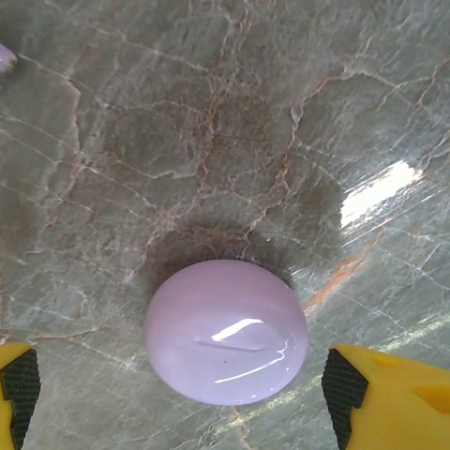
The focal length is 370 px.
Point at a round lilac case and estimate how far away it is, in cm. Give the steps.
Position in the image: (226, 332)
Edges: (145, 332), (307, 332)
Size in the image = 307 - 145 = 162 px
Actual size ≈ 4.8 cm
Distance = focal length * actual size / size in the image = 370 * 4.8 / 162 = 11.0 cm
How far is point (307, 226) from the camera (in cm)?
10.7
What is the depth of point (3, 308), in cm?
13.0
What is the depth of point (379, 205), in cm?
10.3
